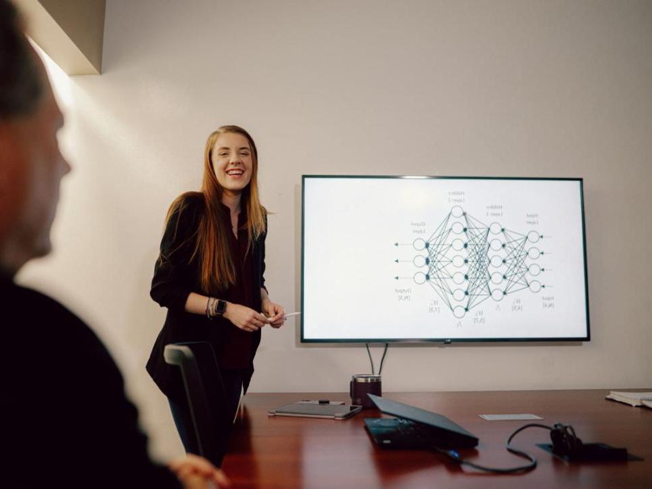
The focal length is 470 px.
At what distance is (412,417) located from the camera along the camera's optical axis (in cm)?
108

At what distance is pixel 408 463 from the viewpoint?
100 cm

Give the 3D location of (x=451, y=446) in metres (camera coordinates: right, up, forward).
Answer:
(0.30, -0.48, 1.11)

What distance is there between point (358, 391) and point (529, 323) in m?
1.04

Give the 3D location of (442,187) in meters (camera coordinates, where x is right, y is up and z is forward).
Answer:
(0.55, 0.27, 2.23)

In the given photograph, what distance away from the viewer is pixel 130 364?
6.95ft

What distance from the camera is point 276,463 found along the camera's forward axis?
101 cm

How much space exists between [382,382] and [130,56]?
1975 millimetres

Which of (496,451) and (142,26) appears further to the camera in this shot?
(142,26)

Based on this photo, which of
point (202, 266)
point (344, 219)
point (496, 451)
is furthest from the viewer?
point (344, 219)

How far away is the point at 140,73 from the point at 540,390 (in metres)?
2.40

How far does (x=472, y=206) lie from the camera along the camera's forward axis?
7.32ft

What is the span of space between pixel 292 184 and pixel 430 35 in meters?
1.04

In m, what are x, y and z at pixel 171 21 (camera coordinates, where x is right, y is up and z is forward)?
(-0.75, 1.09, 2.33)

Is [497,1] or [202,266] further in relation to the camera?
[497,1]

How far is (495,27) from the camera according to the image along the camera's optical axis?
2.40m

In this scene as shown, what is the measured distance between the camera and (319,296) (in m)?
2.15

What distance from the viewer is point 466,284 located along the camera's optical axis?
2.20 meters

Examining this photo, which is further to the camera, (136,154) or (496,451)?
(136,154)

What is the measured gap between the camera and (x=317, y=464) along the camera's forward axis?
1005 mm

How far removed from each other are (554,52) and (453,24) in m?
0.55

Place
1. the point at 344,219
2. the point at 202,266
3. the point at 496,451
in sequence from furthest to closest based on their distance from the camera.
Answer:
the point at 344,219, the point at 202,266, the point at 496,451

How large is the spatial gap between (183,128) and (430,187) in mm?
1212
